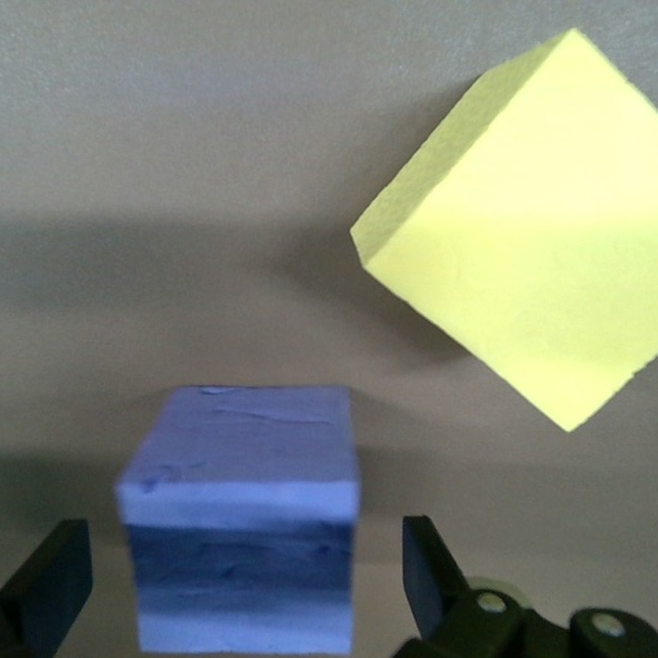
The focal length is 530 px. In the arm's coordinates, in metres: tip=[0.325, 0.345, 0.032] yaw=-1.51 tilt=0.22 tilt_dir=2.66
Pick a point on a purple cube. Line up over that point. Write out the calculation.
Purple cube: at (240, 536)
Where the gripper would land: (248, 524)
Offset right in the image ≈ 0.003 m
Offset up in the image ≈ 0.019 m, ignoring height (the point only appears below the landing spot because of the viewpoint)
Image right, in the arm's axes = (cos(yaw), sin(yaw)) = (cos(-1.51), sin(-1.51)) = (0.061, -0.998)
Image up, in the arm's axes = (-sin(yaw), cos(yaw)) = (0.998, 0.061)
Move = offset right × image right + offset up × image up = 0.003 × (0.061, -0.998) + 0.019 × (0.998, 0.061) = (0.019, -0.002) m
New position = tip + move = (0.325, 0.345) + (0.019, -0.002) = (0.344, 0.343) m
Length of the move = √(0.019² + (-0.002)²) = 0.019 m
Lined up before moving (within 0.02 m)? 0.019 < 0.02, so yes
